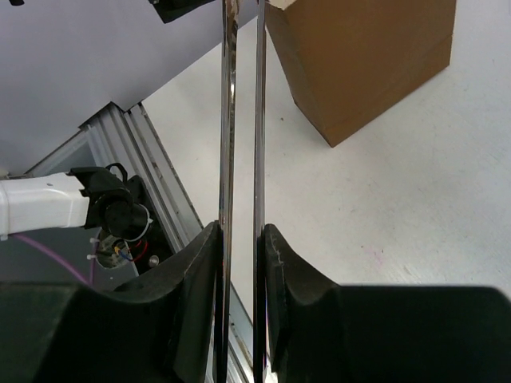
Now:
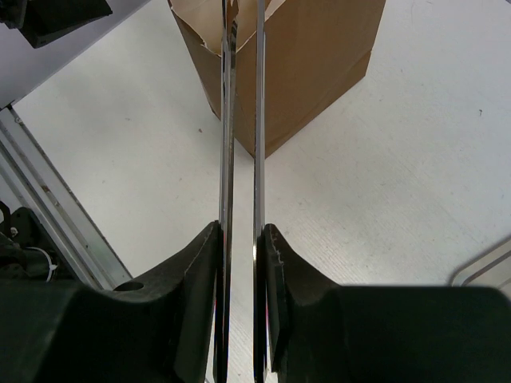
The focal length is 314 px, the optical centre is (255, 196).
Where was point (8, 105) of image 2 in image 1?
[139, 102]
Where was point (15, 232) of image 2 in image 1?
[128, 191]
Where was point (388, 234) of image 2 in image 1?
[465, 222]
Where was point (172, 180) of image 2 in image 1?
[252, 160]
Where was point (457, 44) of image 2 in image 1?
out of view
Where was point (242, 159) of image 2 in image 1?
[316, 143]
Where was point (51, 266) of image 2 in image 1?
[149, 220]
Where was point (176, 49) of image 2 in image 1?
[269, 54]
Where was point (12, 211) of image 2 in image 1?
[129, 177]
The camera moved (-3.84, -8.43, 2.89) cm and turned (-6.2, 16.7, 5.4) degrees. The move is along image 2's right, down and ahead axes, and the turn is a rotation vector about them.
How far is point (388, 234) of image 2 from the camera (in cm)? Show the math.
In image 1: (465, 222)
Lens distortion: small
With the camera's turn undone = (465, 222) rotated by (6.2, -16.7, -5.4) degrees = (351, 173)
Parallax in y = 173 − 234 = -61 px
Pixels from centre = 173 − 196 = -23 px
Depth = (focal length × move down − pixels from centre × move ahead) ÷ parallax = (314 × (-8.43) − (-23) × 2.89) ÷ (-61) = (-2647.02 − (-66.47)) ÷ (-61) = -2580.55 ÷ (-61) = 42.3 cm
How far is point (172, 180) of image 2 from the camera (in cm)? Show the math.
In image 1: (252, 160)
Lens distortion: small
With the camera's turn undone = (252, 160) rotated by (6.2, -16.7, -5.4) degrees = (151, 127)
Parallax in y = 127 − 180 = -53 px
Pixels from centre = 127 − 196 = -69 px
Depth = (focal length × move down − pixels from centre × move ahead) ÷ parallax = (314 × (-8.43) − (-69) × 2.89) ÷ (-53) = (-2647.02 − (-199.41)) ÷ (-53) = -2447.61 ÷ (-53) = 46.2 cm
